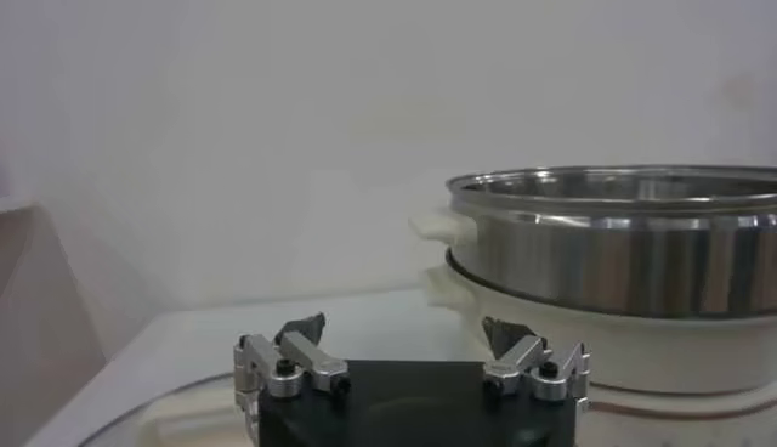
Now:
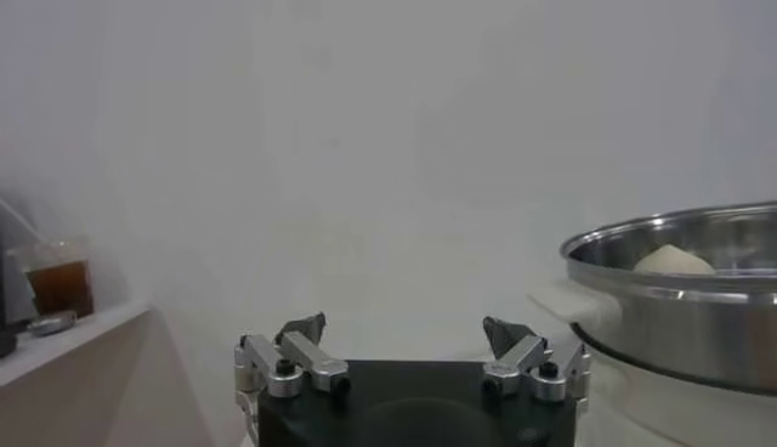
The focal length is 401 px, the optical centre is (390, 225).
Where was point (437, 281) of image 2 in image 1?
[348, 214]
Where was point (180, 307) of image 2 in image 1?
[71, 210]
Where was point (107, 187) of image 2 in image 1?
out of view
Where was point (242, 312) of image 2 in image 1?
[141, 223]
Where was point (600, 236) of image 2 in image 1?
[491, 180]
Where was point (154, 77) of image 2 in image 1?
out of view
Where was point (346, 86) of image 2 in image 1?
out of view
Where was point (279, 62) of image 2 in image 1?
out of view
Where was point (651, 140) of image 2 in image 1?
[568, 105]
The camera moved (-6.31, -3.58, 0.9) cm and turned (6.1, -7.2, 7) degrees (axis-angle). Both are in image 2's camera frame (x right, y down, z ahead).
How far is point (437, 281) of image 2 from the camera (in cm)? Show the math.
Match in image 1: (348, 214)
Lens distortion: small
Corrected for the turn = (348, 214) rotated by (-6.1, 7.2, -7) degrees = (400, 259)
Shift in x = 400 - 437 = -37 px
Pixels from centre = 400 - 390 = 10 px
Depth = (focal length * move right - pixels from centre * move ahead) / shift = (401 * (-6.31) - 10 * 0.9) / (-37) = (-2530.31 - 9) / (-37) = -2539.31 / (-37) = 68.6 cm
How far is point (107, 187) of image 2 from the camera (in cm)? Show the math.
Match in image 1: out of view, so can't triangulate
Depth by eye ~ 64.4 cm
